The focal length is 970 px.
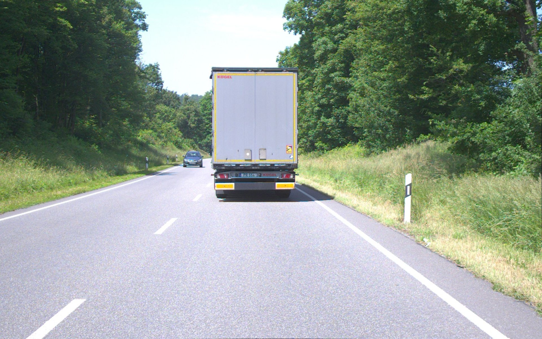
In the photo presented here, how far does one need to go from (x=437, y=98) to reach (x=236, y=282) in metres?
41.8

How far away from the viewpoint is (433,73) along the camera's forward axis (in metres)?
49.8

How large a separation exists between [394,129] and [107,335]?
1789 inches

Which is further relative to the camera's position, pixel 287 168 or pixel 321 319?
pixel 287 168

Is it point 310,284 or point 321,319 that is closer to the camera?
point 321,319

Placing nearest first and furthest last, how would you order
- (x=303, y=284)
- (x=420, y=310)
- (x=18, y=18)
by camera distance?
(x=420, y=310), (x=303, y=284), (x=18, y=18)

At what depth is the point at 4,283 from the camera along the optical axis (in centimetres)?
1105

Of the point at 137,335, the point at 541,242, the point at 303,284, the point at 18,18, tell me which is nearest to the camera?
the point at 137,335

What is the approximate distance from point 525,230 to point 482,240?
745mm

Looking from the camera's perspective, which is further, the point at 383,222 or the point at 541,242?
the point at 383,222

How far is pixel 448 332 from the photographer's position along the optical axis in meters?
8.13

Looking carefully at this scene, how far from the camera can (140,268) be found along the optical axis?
1261cm

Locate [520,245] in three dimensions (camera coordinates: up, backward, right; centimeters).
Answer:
(-131, -1614, 420)

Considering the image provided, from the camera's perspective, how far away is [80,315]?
8955mm

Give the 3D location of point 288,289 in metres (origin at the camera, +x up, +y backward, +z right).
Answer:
(-1.35, -10.66, 0.21)

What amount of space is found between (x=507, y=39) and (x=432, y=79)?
22118 millimetres

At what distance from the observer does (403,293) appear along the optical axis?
10413 millimetres

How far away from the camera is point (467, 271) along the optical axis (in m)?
12.2

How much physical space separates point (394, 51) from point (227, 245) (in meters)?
37.7

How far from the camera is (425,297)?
1015cm

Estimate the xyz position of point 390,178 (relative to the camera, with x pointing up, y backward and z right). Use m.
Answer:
(-0.42, -33.32, 4.19)

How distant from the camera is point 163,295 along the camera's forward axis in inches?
403

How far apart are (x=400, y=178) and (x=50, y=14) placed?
45152mm
